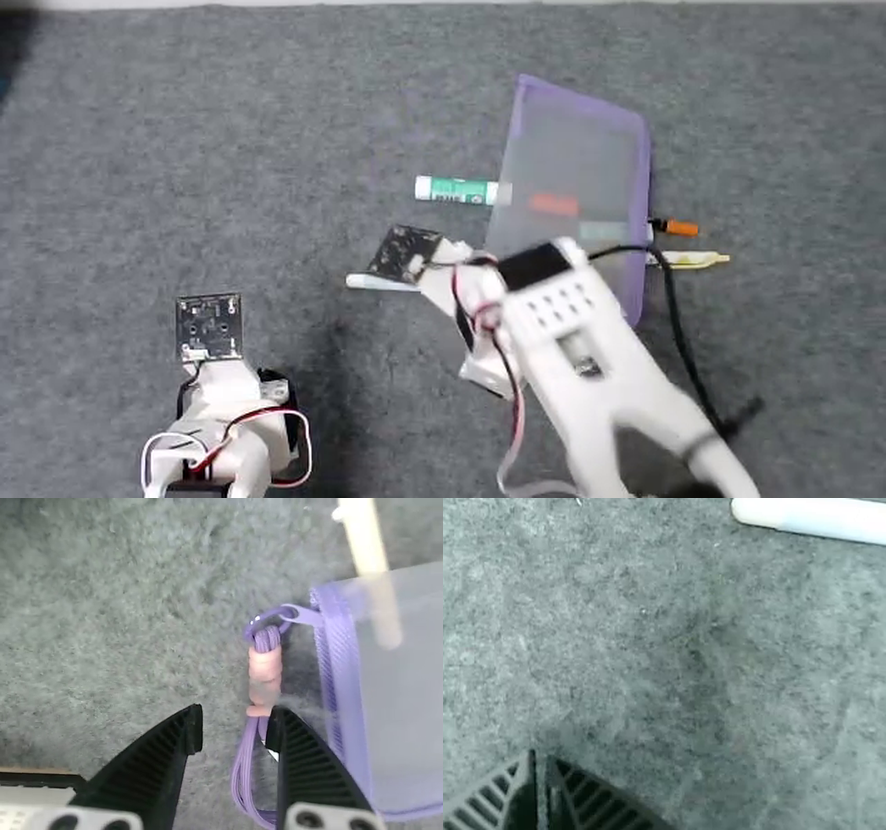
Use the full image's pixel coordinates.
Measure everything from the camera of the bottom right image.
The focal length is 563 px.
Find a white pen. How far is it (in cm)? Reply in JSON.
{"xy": [854, 517], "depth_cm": 17.2}
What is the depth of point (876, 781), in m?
0.159
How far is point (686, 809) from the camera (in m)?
0.153
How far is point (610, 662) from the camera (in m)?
0.162
